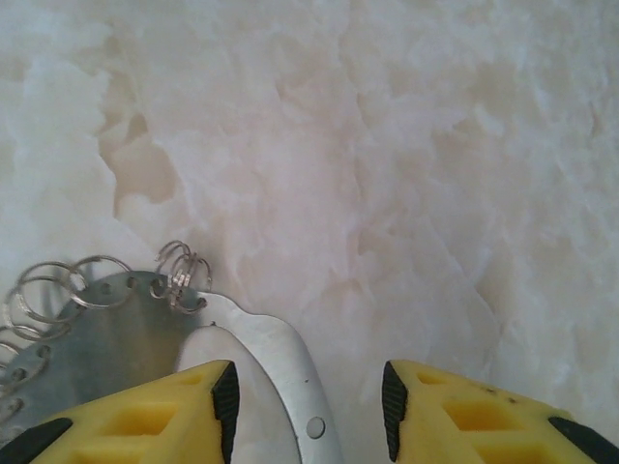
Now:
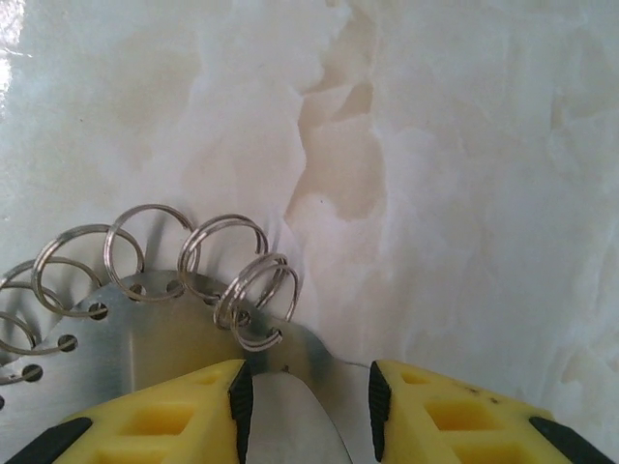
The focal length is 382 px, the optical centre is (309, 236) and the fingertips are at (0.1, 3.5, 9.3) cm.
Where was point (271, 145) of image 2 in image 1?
[86, 174]
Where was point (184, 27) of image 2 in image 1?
out of view
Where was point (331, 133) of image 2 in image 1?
[126, 152]
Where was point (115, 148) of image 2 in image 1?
out of view
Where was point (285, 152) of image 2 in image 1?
[98, 175]
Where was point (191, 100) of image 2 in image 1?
[16, 166]
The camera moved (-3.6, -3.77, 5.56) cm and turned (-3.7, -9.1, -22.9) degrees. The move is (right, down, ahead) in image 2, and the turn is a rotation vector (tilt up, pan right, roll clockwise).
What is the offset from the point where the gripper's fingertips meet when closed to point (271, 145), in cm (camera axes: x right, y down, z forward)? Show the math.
Match in image 1: (86, 174)
Lens distortion: small
With the camera's turn undone = (86, 174) rotated by (3.7, 9.1, 22.9) degrees = (199, 87)
Parallax in x = 199 - 271 = -72 px
Pixels from centre = 199 - 309 = -110 px
Depth = (focal length * move right - pixels from centre * move ahead) / parallax = (382 * (-3.6) - (-110) * 5.56) / (-72) = (-1375.2 - (-611.6)) / (-72) = -763.6 / (-72) = 10.6 cm
Right of the camera = (x - centre x) * depth / focal length = (271 - 309) * 10.6 / 382 = -1.1 cm
Down from the camera = (y - centre y) * depth / focal length = (145 - 236) * 10.6 / 382 = -2.5 cm
Offset = (right, down, depth) - fingertips = (-1.1, -2.5, 10.6) - (0.1, 3.5, 9.3) = (-1.2, -6.0, 1.3) cm
Between the fingers? no
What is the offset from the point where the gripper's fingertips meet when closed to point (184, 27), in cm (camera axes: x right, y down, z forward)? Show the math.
Match in image 1: out of view, so can't triangulate
Depth ~ 9.6 cm
Right of the camera = (x - centre x) * depth / focal length = (184 - 309) * 9.6 / 382 = -3.1 cm
Down from the camera = (y - centre y) * depth / focal length = (27 - 236) * 9.6 / 382 = -5.3 cm
Offset = (right, down, depth) - fingertips = (-3.1, -5.3, 9.6) - (0.1, 3.5, 9.3) = (-3.2, -8.8, 0.3) cm
Between the fingers? no
